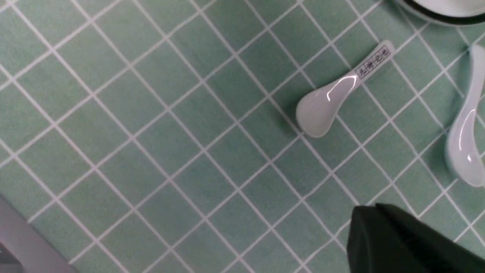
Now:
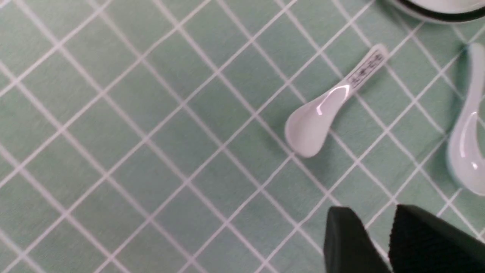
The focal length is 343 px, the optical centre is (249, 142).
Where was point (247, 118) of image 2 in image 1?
[261, 98]
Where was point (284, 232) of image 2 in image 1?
[290, 203]
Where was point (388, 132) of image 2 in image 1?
[391, 121]
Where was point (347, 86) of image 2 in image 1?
[355, 77]
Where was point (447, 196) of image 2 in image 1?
[443, 186]
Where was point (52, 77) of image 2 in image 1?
[88, 47]
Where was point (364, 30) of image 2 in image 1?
[373, 26]
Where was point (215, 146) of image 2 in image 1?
[231, 121]
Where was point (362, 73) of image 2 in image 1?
[369, 66]
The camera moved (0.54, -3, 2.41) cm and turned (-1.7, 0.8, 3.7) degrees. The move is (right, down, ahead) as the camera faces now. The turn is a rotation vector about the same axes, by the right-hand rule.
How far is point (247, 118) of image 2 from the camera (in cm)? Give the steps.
Match in image 1: (261, 98)
Lens distortion: small
Without the rotation = (261, 98) rotated by (1.7, -0.8, -3.7) degrees = (253, 87)
Shift in y = 87 − 118 = -31 px
Pixels from centre = 87 − 142 = -55 px
Depth = (focal length × move down − pixels from centre × move ahead) ÷ shift = (343 × (-3) − (-55) × 2.41) ÷ (-31) = (-1029 − (-132.55)) ÷ (-31) = -896.45 ÷ (-31) = 28.9 cm
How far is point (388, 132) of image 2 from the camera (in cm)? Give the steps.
Match in image 1: (391, 121)
Lens distortion: small
Without the rotation = (391, 121) rotated by (1.7, -0.8, -3.7) degrees = (384, 102)
Shift in y = 102 − 132 = -30 px
Pixels from centre = 102 − 142 = -40 px
Depth = (focal length × move down − pixels from centre × move ahead) ÷ shift = (343 × (-3) − (-40) × 2.41) ÷ (-30) = (-1029 − (-96.4)) ÷ (-30) = -932.6 ÷ (-30) = 31.1 cm
